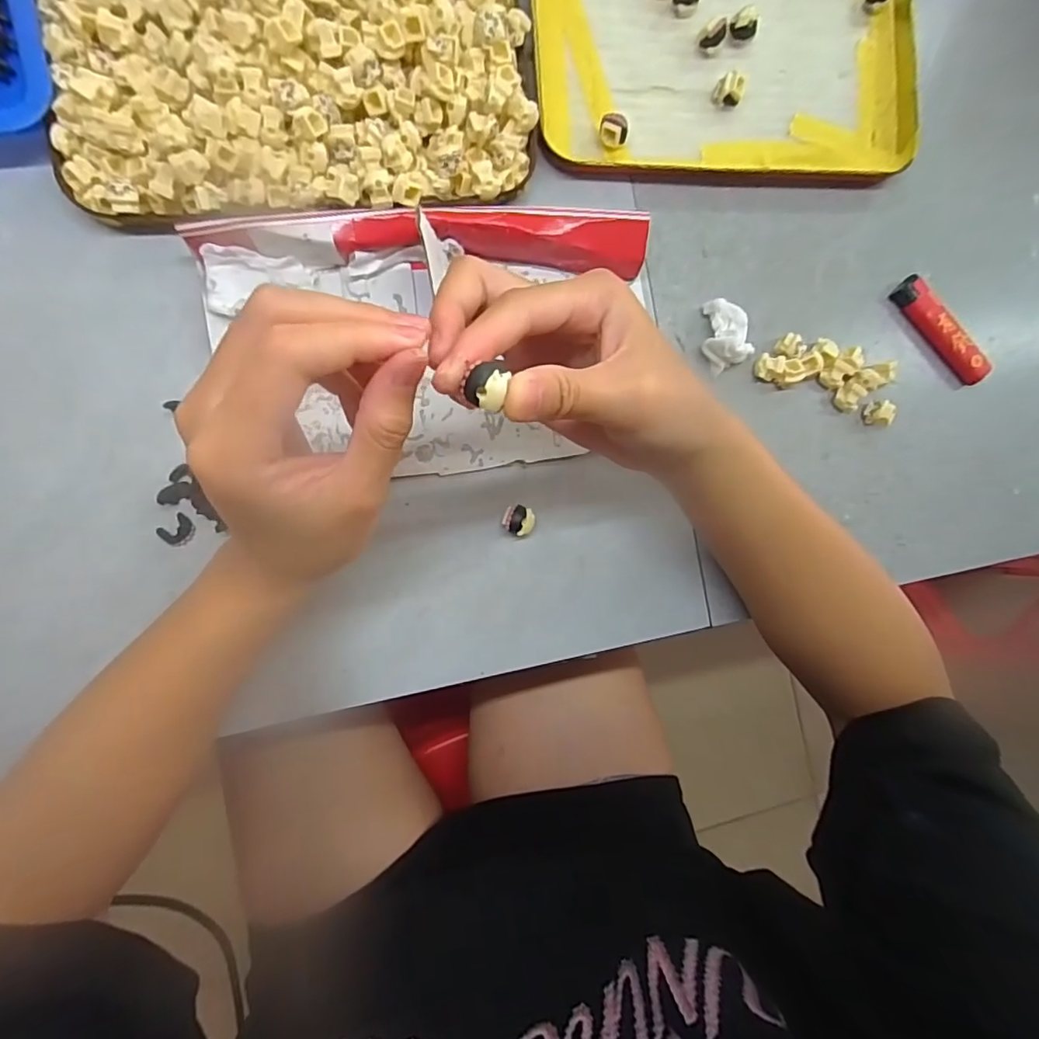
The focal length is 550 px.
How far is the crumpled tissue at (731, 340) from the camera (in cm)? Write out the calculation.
Opposite edges: (720, 298), (720, 373)
Real size ≈ 4.4 cm
Apparent size = 373 − 298 = 75 px
Distance = focal length × real size ÷ apparent size = 550 × 4.4 ÷ 75 = 32.3 cm
